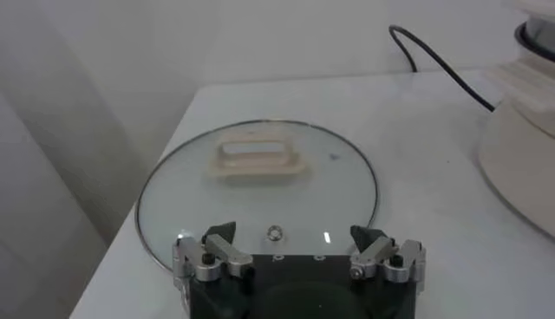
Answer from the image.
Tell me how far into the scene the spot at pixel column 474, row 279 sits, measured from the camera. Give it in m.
0.234 metres.
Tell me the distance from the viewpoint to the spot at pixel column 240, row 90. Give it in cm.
That's 57.6 centimetres.
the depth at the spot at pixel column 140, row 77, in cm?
Approximately 59.9 centimetres.
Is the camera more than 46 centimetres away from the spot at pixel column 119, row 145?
Yes.
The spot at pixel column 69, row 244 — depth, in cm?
Looks like 57.4 centimetres.
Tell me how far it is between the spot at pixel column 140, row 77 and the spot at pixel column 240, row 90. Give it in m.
Looks like 0.217 metres.
